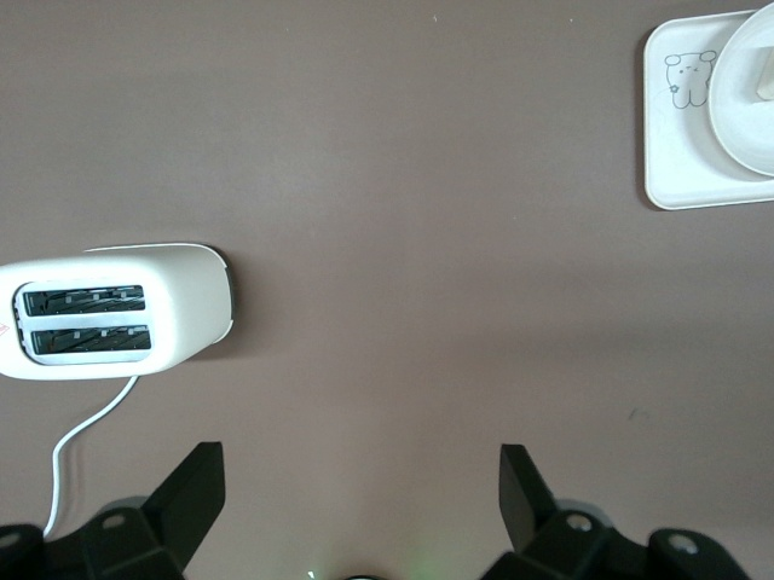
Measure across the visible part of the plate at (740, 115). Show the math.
Actual size ≈ 15.5 cm
Edges: (740, 25), (740, 163)
Size in pixels = 163 − 25 = 138 px
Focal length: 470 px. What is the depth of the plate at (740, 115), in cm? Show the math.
Distance = focal length × actual size / size in pixels = 470 × 15.5 / 138 = 52.8 cm
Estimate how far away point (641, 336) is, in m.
0.621
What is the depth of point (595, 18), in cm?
56.0
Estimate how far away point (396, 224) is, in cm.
61.0
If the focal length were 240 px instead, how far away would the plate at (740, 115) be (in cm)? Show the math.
Distance = focal length × actual size / size in pixels = 240 × 15.5 / 138 = 27.0 cm
